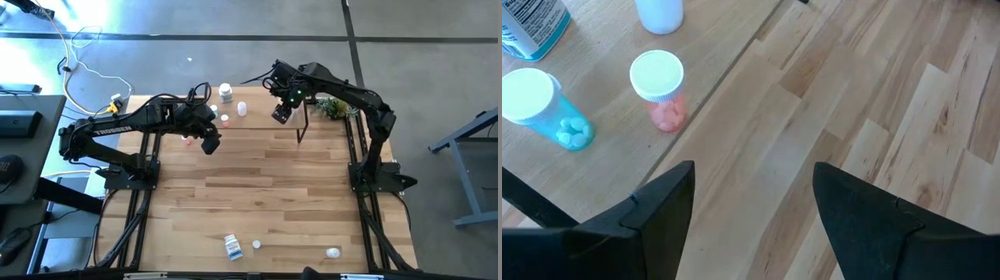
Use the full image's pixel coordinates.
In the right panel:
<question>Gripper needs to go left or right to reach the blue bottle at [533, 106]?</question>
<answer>left</answer>
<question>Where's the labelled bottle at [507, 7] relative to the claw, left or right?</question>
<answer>left</answer>
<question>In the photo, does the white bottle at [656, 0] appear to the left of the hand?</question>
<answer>yes</answer>
